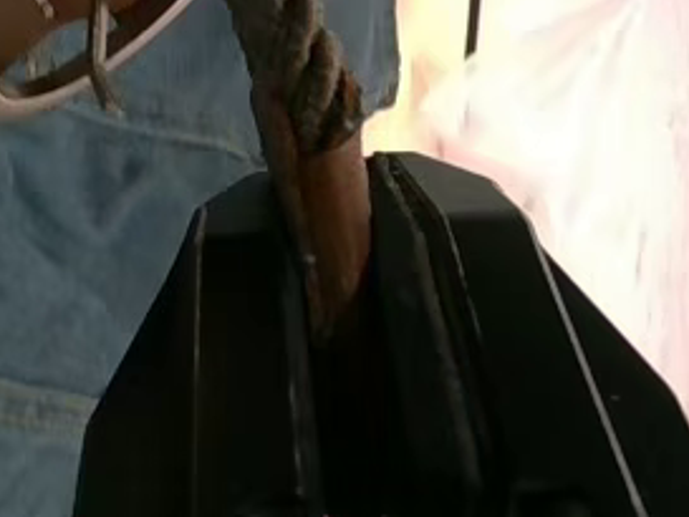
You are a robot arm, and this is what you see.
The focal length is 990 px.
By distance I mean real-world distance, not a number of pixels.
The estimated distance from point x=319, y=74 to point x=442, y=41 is 589 mm.
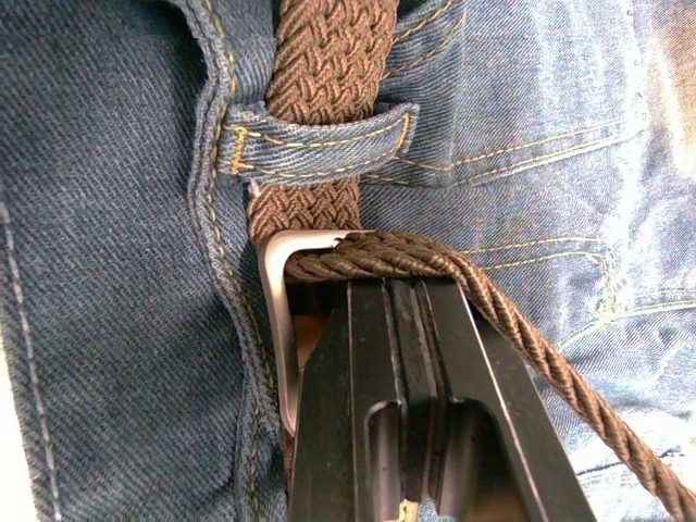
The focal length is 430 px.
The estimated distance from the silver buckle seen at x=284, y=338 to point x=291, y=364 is 5 mm.
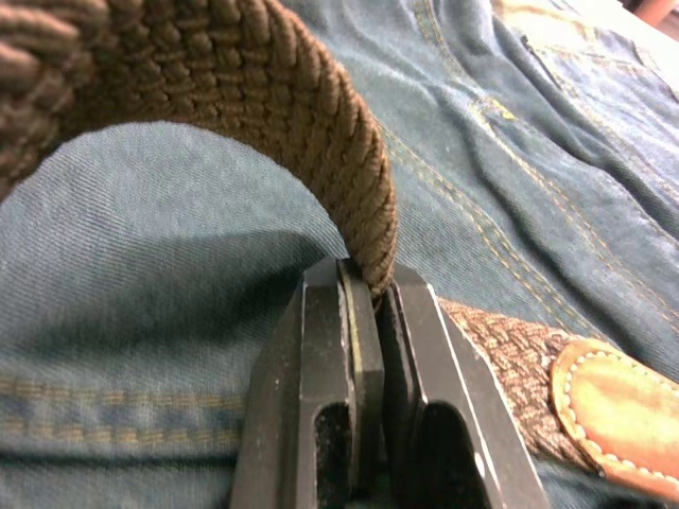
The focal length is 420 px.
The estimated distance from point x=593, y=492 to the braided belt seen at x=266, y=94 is 105 mm.
